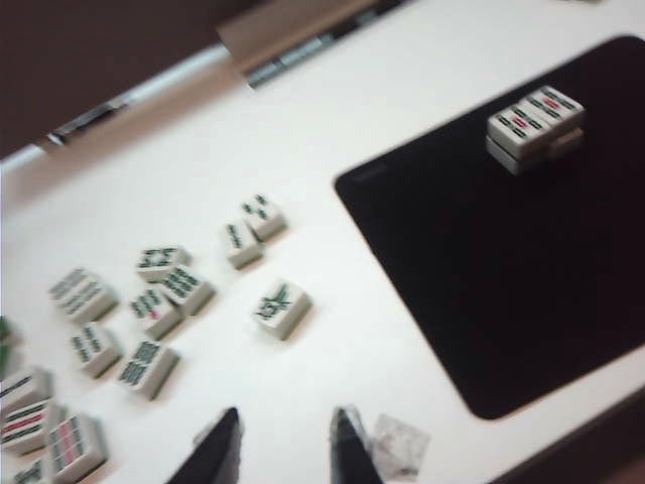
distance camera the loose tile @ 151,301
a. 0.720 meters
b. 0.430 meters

b.

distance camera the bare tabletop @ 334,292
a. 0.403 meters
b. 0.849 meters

a.

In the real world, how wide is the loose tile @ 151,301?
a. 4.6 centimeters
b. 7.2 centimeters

a.

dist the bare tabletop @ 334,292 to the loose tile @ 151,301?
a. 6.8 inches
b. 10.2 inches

a.

